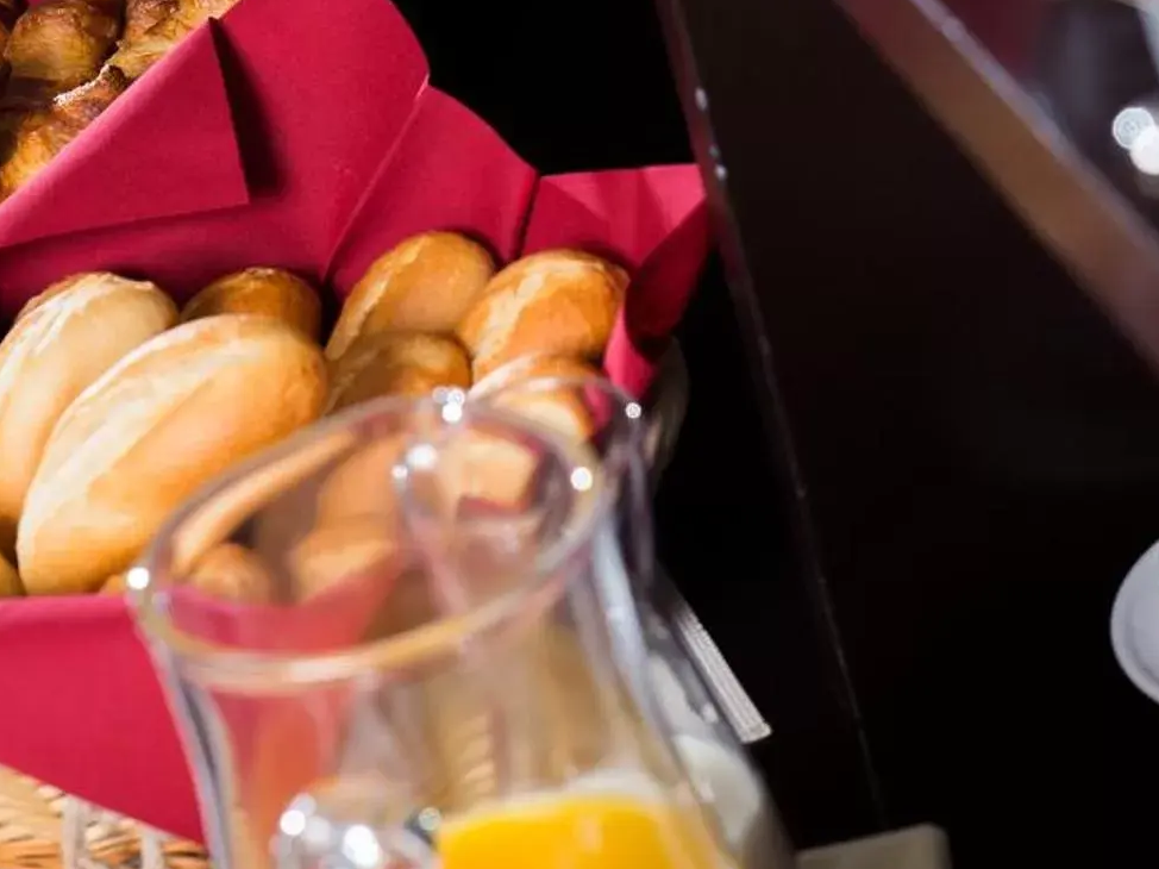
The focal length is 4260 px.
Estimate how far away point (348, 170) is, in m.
1.388
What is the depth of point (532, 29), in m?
1.802
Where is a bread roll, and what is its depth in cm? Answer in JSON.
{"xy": [160, 441], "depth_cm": 123.2}
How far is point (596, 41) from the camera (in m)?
1.782
